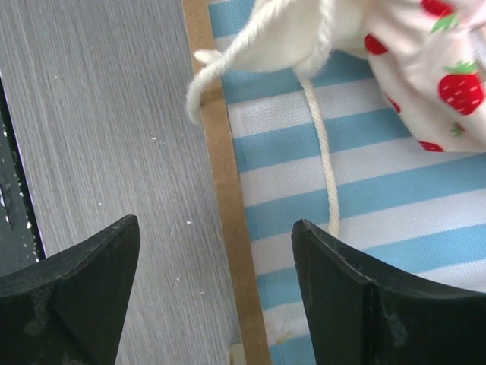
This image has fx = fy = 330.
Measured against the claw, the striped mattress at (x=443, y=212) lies right.
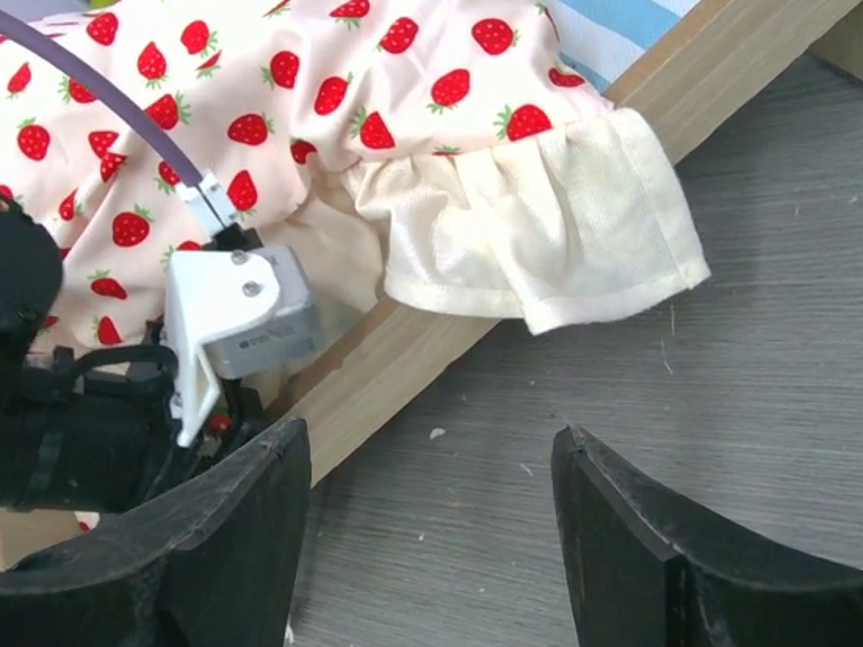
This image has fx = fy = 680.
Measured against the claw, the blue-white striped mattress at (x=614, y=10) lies right.
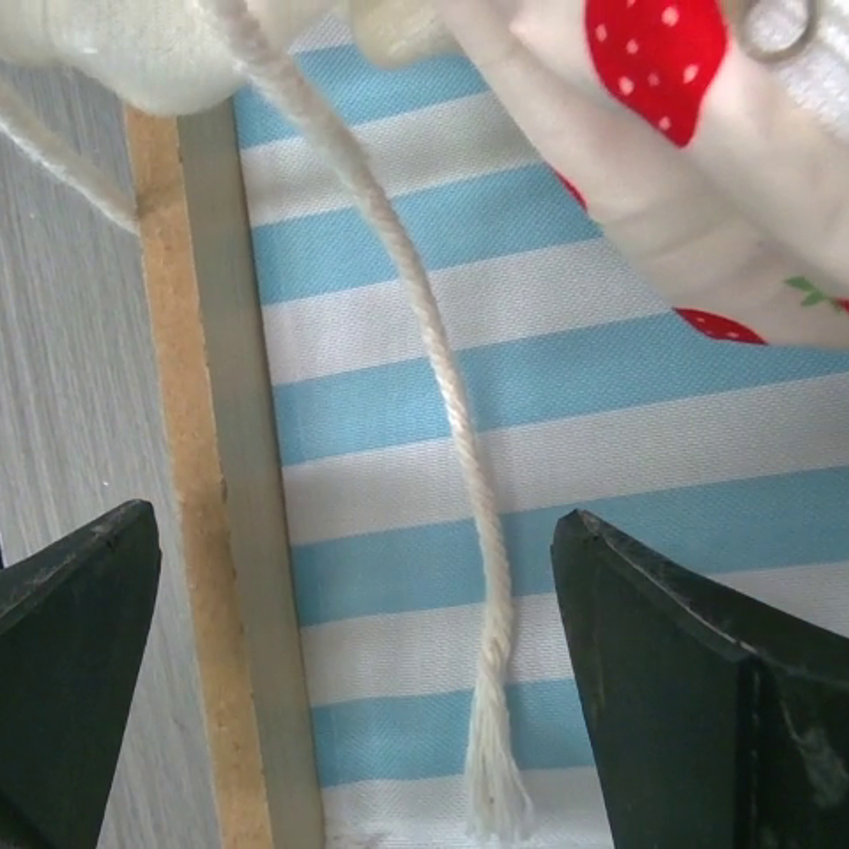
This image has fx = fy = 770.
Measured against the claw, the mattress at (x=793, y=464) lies right.
